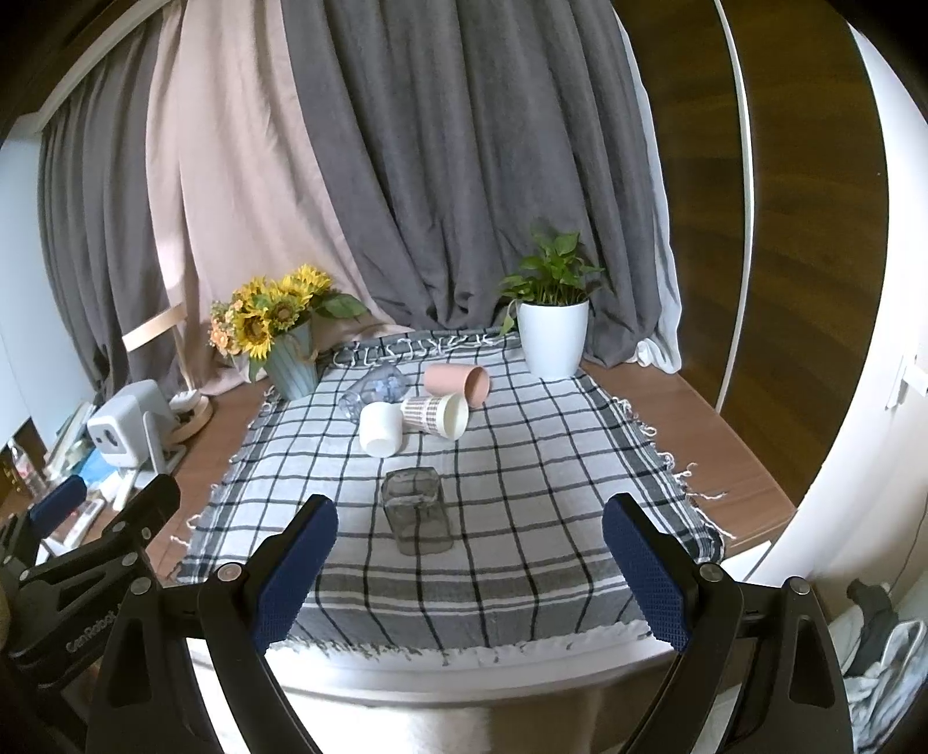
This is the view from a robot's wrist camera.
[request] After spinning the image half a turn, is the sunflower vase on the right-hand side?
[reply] yes
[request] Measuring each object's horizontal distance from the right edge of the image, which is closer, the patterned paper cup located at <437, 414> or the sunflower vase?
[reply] the patterned paper cup
